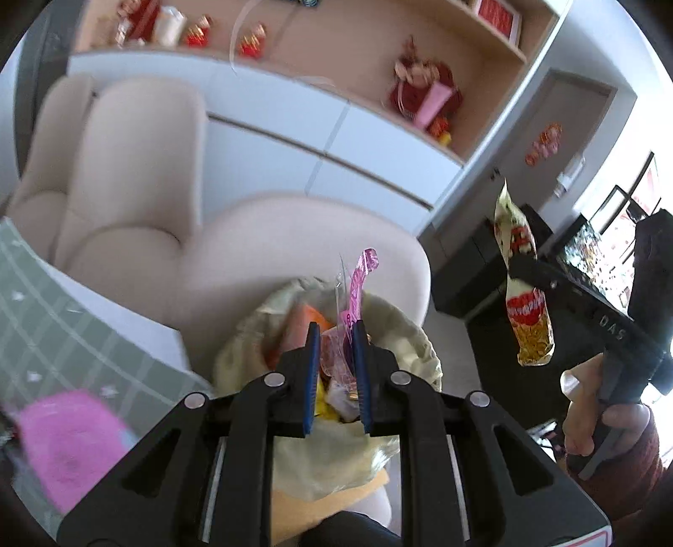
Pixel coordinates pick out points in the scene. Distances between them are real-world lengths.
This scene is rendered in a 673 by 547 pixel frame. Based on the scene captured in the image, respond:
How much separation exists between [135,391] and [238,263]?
0.168 m

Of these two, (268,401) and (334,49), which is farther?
(334,49)

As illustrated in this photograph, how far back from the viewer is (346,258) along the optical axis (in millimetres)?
326

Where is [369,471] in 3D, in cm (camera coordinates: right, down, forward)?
(2.9, 16.6, 16.3)

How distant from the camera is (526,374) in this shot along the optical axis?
1.218 metres

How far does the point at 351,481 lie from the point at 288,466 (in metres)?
0.056

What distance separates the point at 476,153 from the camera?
0.688 m

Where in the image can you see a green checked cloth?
(62, 327)

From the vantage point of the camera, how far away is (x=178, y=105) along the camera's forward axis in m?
0.480

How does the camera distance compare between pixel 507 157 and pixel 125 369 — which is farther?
pixel 507 157

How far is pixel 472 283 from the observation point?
159.1 centimetres

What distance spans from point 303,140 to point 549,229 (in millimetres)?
1524

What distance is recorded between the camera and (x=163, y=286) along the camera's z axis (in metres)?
0.581

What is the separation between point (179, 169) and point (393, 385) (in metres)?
0.724

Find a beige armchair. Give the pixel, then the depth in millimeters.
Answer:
[261, 248], 263 millimeters

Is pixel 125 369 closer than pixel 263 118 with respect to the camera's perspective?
Yes

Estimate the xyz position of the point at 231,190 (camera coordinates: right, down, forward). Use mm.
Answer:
(-348, -267, 808)

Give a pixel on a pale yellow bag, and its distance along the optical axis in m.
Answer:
[404,349], 0.320 m

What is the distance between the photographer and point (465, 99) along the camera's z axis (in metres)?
0.757

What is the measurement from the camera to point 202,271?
0.231m
